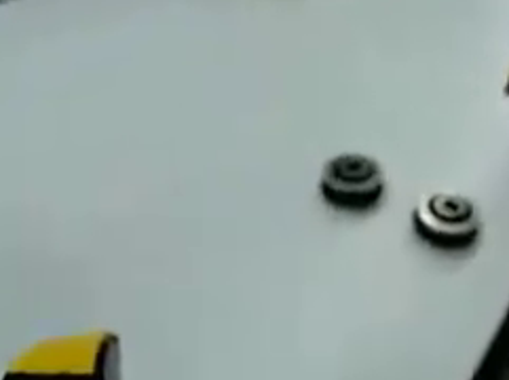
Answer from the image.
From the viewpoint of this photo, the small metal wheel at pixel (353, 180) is 0.300 meters away.
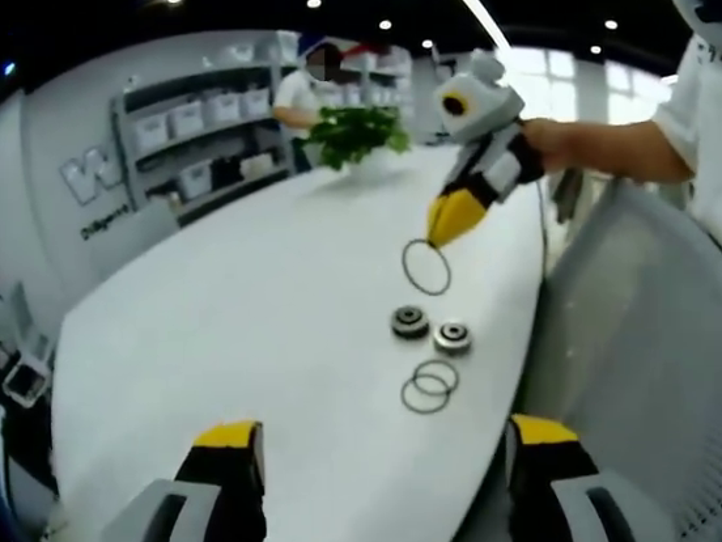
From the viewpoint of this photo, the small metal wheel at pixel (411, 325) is 0.295 meters away.
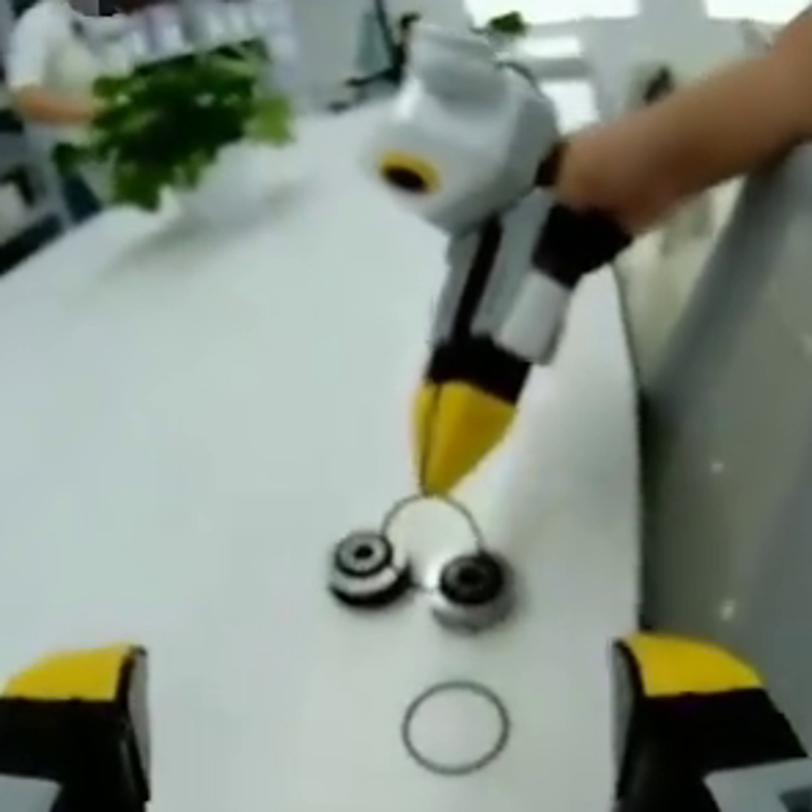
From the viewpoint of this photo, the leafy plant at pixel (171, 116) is 0.754 meters away.
